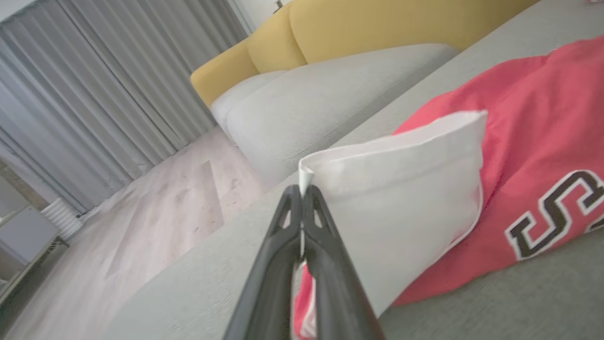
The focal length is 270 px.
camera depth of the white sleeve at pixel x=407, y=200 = 0.13 metres
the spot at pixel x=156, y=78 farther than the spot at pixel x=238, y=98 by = 1.46 metres
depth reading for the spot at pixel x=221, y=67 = 2.54 metres
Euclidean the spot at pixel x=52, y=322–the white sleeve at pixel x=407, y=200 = 1.88 metres
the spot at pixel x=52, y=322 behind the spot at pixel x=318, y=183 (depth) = 1.15 metres
